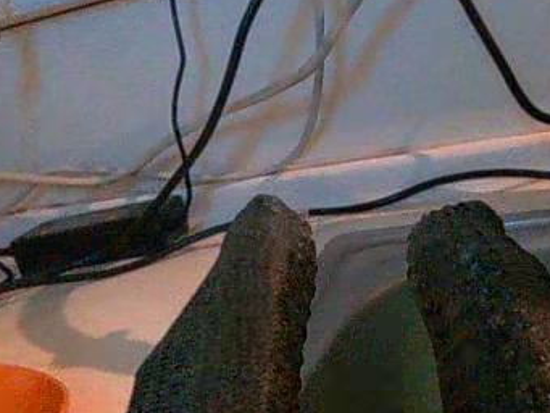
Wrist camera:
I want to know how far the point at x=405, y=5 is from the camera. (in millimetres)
430

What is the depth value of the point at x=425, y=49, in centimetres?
43.8

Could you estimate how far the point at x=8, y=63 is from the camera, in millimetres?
556

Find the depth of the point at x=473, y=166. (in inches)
17.5

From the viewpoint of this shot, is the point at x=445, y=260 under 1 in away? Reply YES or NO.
NO

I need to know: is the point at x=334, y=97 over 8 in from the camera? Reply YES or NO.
YES

